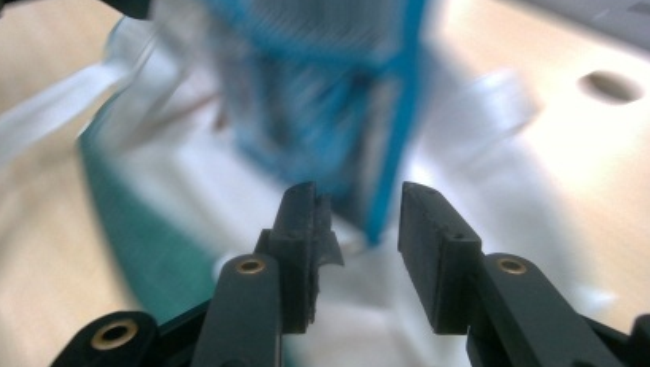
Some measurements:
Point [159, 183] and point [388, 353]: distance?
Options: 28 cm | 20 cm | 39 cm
20 cm
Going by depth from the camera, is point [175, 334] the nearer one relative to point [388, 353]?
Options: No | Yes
Yes
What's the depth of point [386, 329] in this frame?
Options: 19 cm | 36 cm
19 cm
